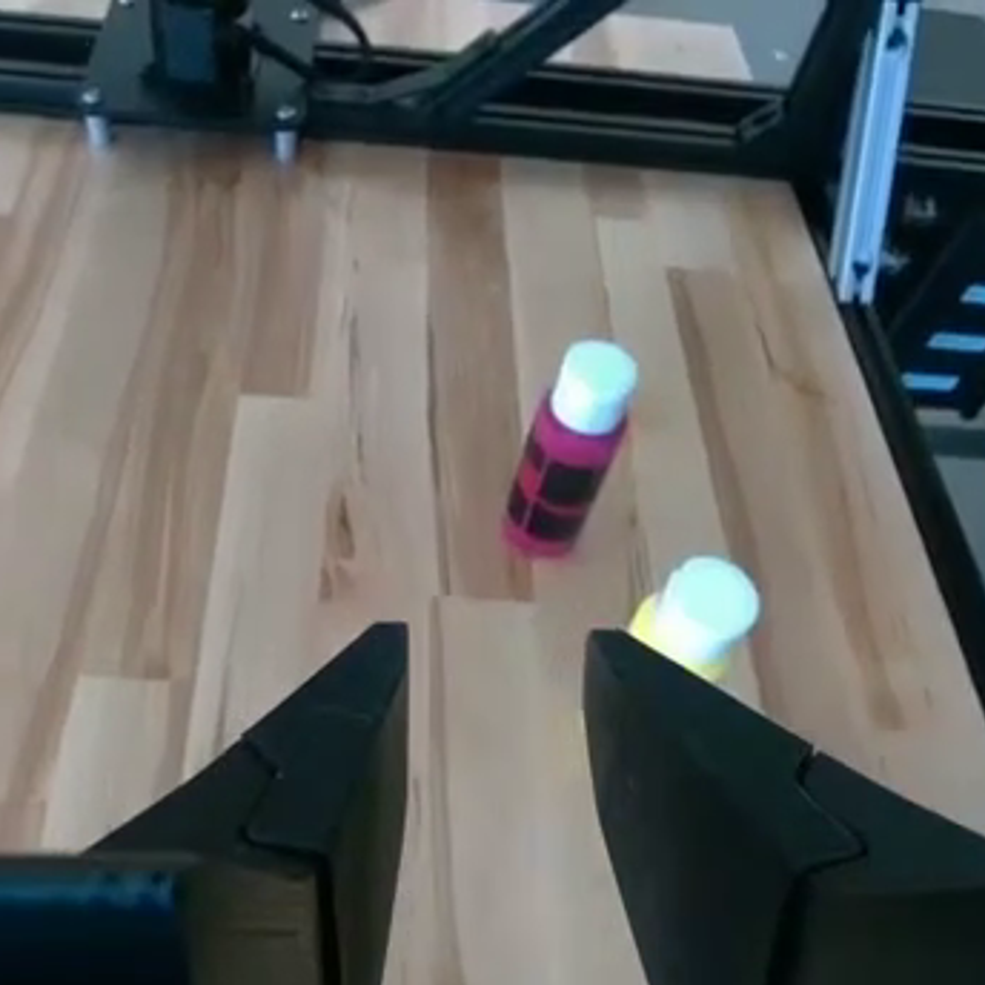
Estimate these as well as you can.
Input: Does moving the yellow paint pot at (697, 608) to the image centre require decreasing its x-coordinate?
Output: yes
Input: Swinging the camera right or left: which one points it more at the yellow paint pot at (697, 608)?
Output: right
